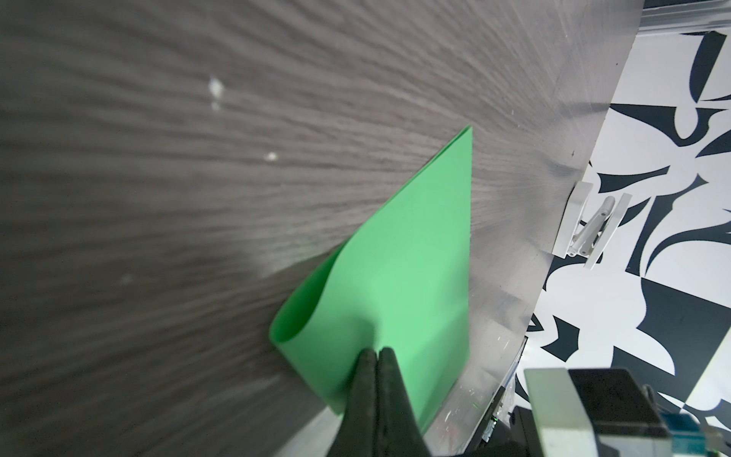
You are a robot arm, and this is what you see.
Which is nearer in depth, the surface at (569, 210) or the surface at (96, 309)?
The surface at (96, 309).
What is the depth value of the surface at (650, 90)?
Around 52.7 cm.
Please tell me the depth of the surface at (130, 396) as seen from the camera.
Around 4.3 cm.
Tell me the distance from the viewpoint to the surface at (394, 65).
Around 6.4 cm.
Tell me the distance from the camera to the surface at (575, 104).
Around 25.2 cm.
